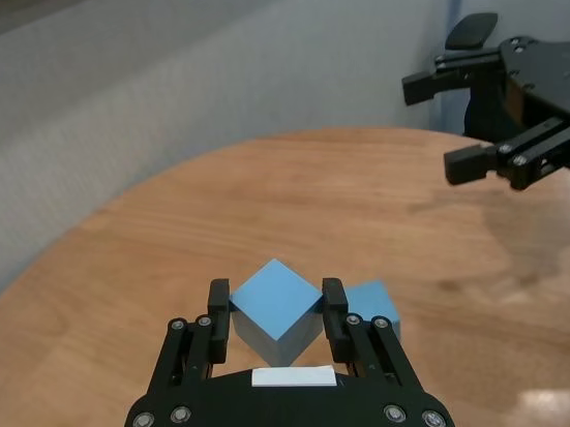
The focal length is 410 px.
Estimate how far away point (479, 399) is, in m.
0.233
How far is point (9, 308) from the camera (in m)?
0.384
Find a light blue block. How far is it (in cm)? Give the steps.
Location: (369, 300)
Endpoints: (349, 287), (399, 316)
Span in pixels = √((399 - 349)² + (316 - 287)²) = 58 px
Actual span ≈ 3.1 cm
Distance = focal length · actual span / span in pixels = 410 · 3.1 / 58 = 21.9 cm
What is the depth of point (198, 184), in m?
0.475
